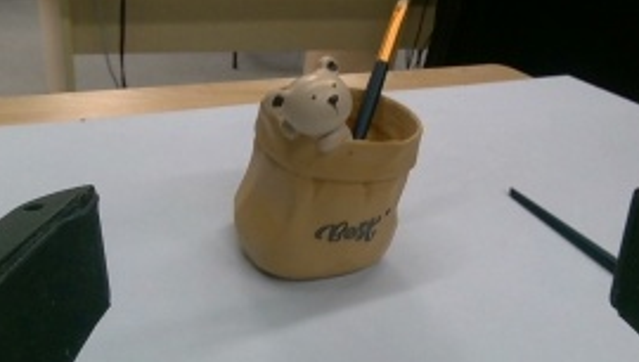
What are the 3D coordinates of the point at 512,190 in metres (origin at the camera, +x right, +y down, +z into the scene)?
(0.136, 0.007, 0.366)

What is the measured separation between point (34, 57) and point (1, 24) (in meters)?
0.544

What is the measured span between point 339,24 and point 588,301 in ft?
5.609

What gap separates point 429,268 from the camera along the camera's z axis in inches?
10.99

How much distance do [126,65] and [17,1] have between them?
126.1cm

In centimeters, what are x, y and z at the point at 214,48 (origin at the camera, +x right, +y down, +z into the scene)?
(-34.3, -42.9, 167.4)

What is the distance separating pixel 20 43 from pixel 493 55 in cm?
216.7

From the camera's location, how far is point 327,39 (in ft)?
6.145

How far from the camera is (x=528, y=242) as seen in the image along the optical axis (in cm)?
31.8

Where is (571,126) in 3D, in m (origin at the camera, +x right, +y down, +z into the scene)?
(0.248, -0.053, 0.513)

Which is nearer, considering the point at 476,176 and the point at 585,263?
the point at 585,263

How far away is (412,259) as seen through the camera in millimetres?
284

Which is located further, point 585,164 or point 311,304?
point 585,164

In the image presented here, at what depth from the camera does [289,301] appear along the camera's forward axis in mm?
240

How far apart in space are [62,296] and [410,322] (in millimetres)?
190

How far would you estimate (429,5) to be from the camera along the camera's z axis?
76.50 inches

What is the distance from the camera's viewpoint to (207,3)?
5.203 feet

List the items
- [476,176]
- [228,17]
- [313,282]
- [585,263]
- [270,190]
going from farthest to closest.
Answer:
[228,17], [476,176], [585,263], [313,282], [270,190]

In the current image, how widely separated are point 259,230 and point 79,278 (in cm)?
16.0

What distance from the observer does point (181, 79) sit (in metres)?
2.287

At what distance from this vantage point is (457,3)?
1535mm

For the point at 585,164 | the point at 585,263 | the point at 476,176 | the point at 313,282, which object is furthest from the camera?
the point at 585,164

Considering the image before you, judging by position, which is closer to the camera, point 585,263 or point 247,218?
point 247,218
